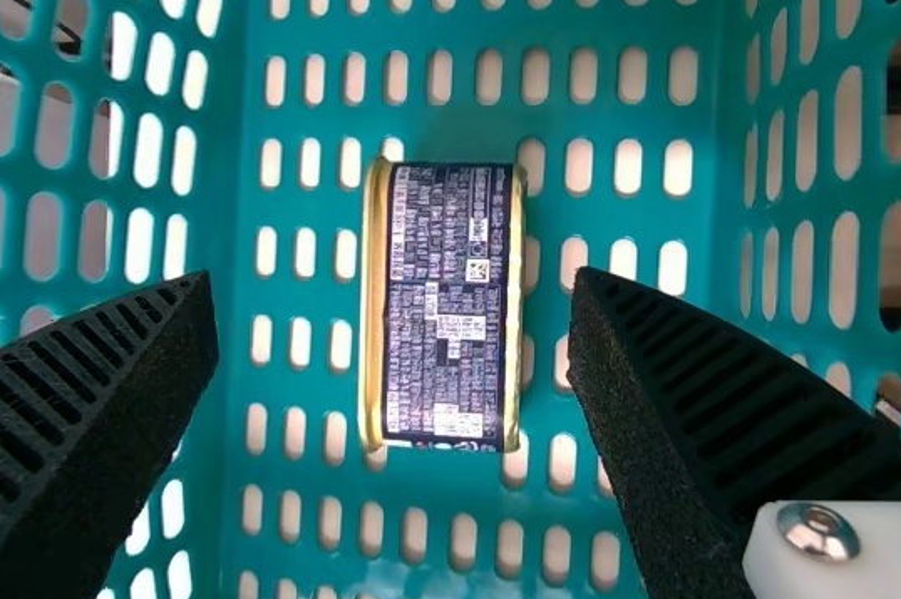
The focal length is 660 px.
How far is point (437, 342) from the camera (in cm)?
20.3
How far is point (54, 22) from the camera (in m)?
0.188
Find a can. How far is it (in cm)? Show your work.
Pixel: (449, 308)
Endpoints: (442, 164), (442, 447)
Span in the image = 447 - 164 = 283 px
Physical span: about 9.0 cm
Distance from the camera = focal length * physical span / span in the image = 660 * 9.0 / 283 = 21.0 cm
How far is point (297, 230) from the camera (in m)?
0.270
